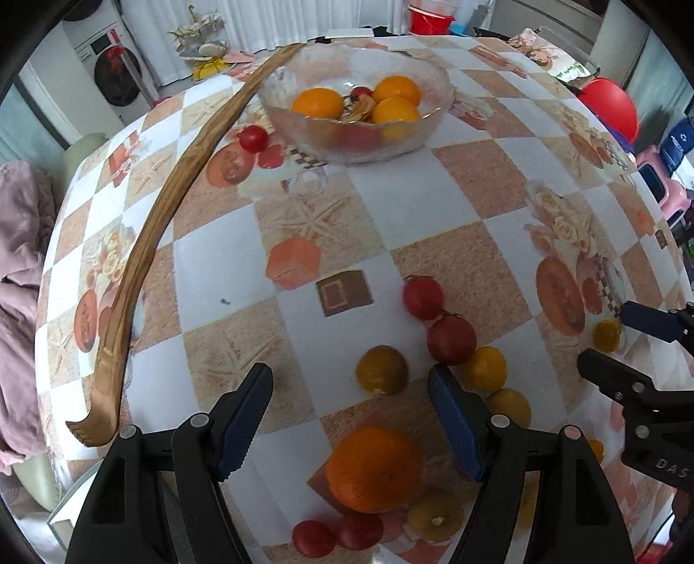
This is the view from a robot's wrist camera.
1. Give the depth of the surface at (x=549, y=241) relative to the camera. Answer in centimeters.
About 13.9 centimeters from the camera.
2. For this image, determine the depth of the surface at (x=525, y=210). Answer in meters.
0.147 meters or so.
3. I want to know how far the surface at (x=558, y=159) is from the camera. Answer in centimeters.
Maybe 16.3 centimeters.
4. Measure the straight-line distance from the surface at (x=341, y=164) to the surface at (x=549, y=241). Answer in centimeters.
approx 14.9 centimeters
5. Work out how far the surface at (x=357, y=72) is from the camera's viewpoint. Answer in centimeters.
The surface at (x=357, y=72) sits about 16.2 centimeters away.
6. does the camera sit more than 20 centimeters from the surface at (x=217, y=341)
No.
